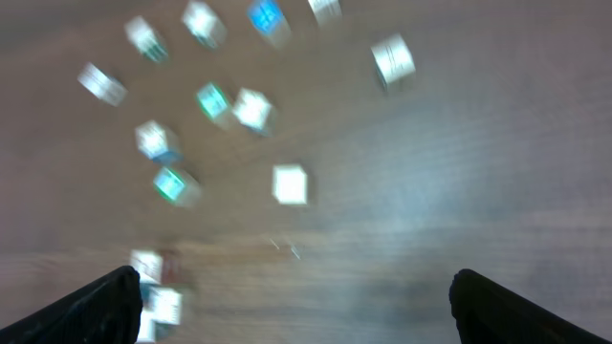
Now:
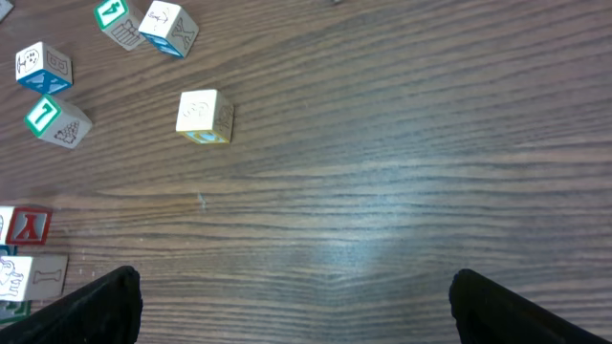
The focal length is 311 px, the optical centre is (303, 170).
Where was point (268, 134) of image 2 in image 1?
[341, 200]
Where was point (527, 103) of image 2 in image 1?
[540, 180]
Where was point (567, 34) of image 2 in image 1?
[571, 126]
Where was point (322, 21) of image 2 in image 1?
[377, 110]
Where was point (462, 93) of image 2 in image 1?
[490, 171]
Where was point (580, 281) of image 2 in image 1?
[583, 316]
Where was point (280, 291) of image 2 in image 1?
[359, 318]
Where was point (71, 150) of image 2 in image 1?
[189, 208]
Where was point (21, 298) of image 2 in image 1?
[178, 323]
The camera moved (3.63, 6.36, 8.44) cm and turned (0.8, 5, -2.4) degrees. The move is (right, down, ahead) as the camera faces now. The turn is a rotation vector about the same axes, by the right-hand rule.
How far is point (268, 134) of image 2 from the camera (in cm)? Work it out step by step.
In image 1: (341, 200)
Lens distortion: small
Without the rotation = (341, 200) rotated by (-0.8, -5, 2.4) degrees = (312, 205)
Disparity in y = 205 - 134 = 71 px
Pixels from centre = 205 - 170 = 35 px
Depth = (focal length × move down - pixels from centre × move ahead) / disparity = (311 × 6.36 - 35 × 8.44) / 71 = (1977.96 - 295.4) / 71 = 1682.56 / 71 = 23.7 cm
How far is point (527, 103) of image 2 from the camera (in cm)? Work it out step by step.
In image 1: (540, 180)
Lens distortion: small
Without the rotation = (540, 180) rotated by (-0.8, -5, 2.4) degrees = (499, 192)
Disparity in y = 192 - 103 = 89 px
Pixels from centre = 192 - 170 = 22 px
Depth = (focal length × move down - pixels from centre × move ahead) / disparity = (311 × 6.36 - 22 × 8.44) / 89 = (1977.96 - 185.68) / 89 = 1792.28 / 89 = 20.1 cm
